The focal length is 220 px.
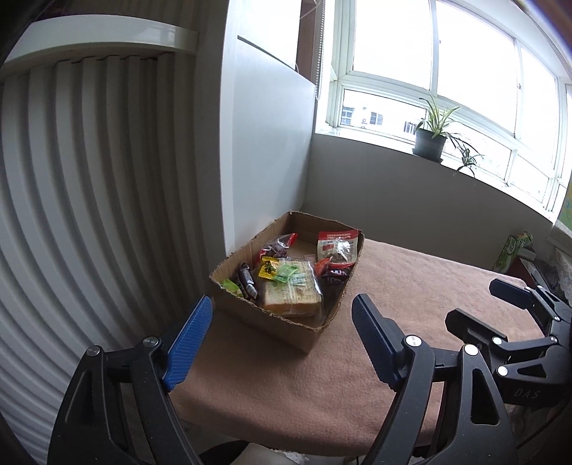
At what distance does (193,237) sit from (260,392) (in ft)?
0.853

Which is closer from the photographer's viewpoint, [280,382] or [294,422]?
[294,422]

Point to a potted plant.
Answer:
[431, 138]

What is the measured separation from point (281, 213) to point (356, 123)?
1138 mm

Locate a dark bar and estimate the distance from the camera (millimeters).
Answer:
(247, 283), 303 millimeters

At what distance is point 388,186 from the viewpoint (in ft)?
2.610

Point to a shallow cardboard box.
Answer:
[297, 331]

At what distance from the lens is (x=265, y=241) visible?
15.68 inches

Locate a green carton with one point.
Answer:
[511, 250]

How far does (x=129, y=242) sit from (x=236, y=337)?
222 millimetres

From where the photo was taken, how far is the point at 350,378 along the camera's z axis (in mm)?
222

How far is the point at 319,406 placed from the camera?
0.632 ft

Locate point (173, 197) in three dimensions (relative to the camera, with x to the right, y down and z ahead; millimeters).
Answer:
(-176, -66, 324)

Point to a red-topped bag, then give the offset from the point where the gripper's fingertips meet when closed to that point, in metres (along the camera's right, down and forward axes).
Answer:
(338, 247), offset (0.097, -0.019, 0.242)

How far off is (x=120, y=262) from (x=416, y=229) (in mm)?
1011

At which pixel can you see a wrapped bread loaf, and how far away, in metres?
[293,295], 0.290 metres

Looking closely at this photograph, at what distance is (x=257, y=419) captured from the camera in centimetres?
17.7

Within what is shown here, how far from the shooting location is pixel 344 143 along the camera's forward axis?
0.773 metres

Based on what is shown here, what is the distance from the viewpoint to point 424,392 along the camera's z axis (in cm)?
4.4

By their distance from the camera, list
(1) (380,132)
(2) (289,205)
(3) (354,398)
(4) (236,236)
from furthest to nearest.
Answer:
(1) (380,132) → (2) (289,205) → (4) (236,236) → (3) (354,398)

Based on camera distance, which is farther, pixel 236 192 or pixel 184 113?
pixel 236 192

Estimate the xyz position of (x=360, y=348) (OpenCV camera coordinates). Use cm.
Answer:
(10.7, 15.0, 25.9)

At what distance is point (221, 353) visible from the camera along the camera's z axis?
0.246 m
